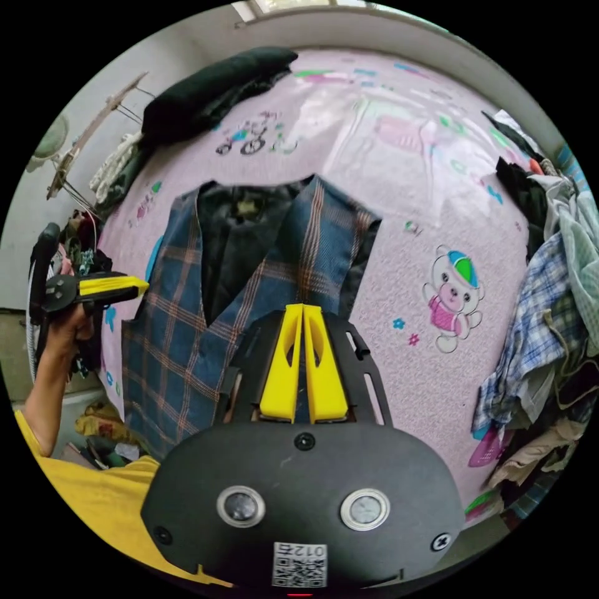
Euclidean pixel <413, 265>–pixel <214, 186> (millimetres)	355
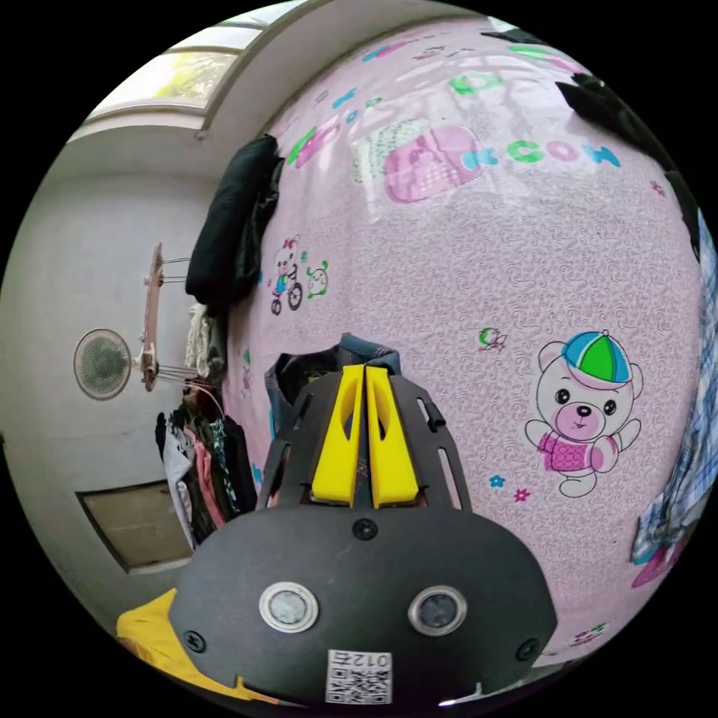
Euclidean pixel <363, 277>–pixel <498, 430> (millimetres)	231
